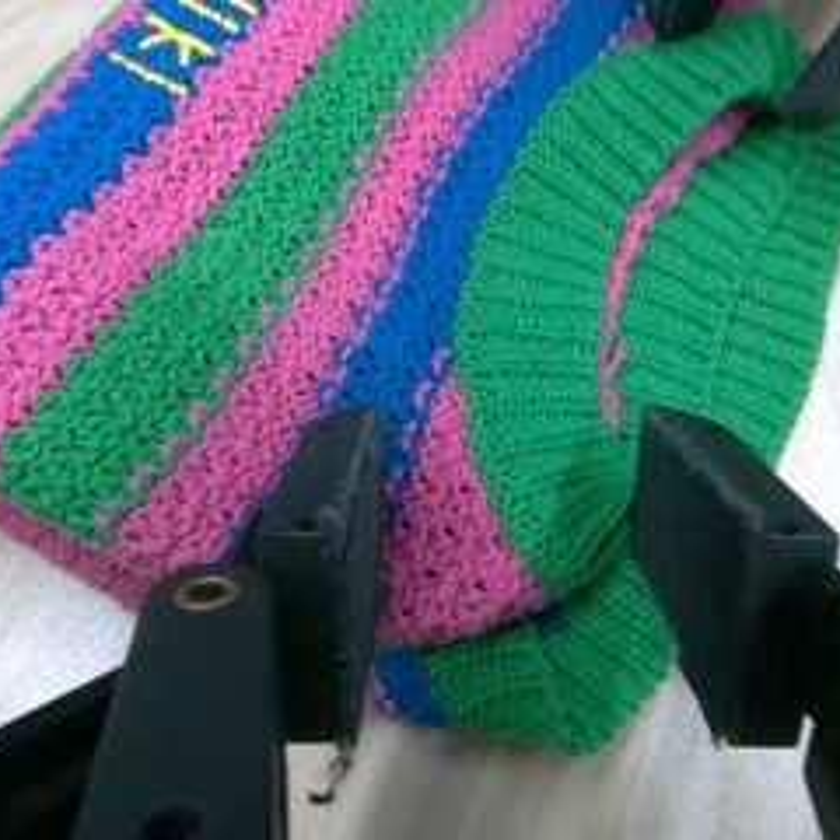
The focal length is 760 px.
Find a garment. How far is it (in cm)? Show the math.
Position in the image: (463, 215)
Endpoints: (7, 121), (780, 451)
Size in pixels = √((780 - 7)² + (451 - 121)²) = 840 px
True size ≈ 11.8 cm
Distance = focal length · true size / size in pixels = 760 · 11.8 / 840 = 10.7 cm
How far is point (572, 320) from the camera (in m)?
0.108
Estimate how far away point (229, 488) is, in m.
0.091
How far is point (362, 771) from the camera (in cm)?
10.5
